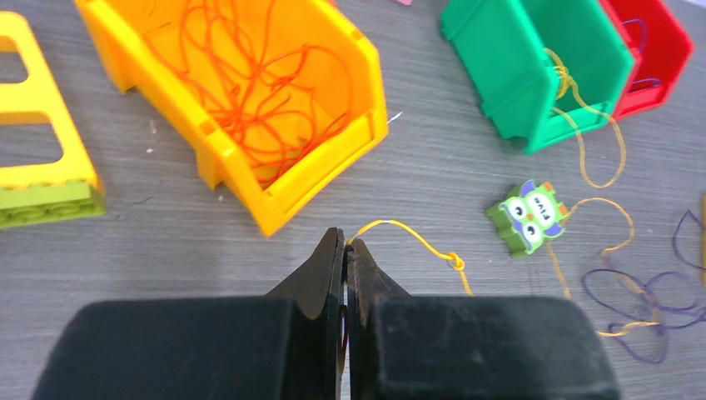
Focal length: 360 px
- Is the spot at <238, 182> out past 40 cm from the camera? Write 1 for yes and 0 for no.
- 0
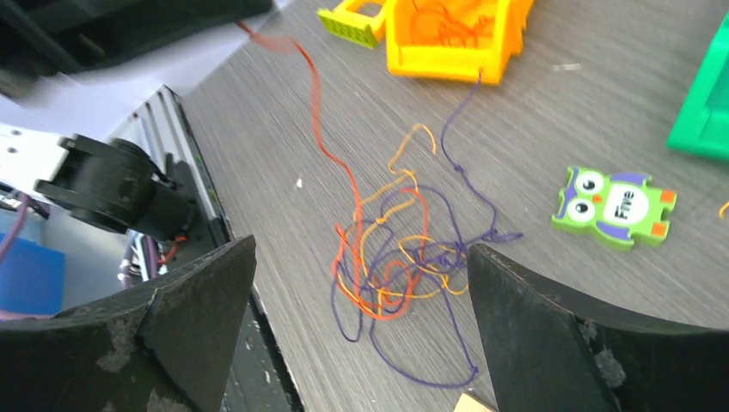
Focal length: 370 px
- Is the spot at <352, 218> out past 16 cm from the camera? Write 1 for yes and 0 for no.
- 1
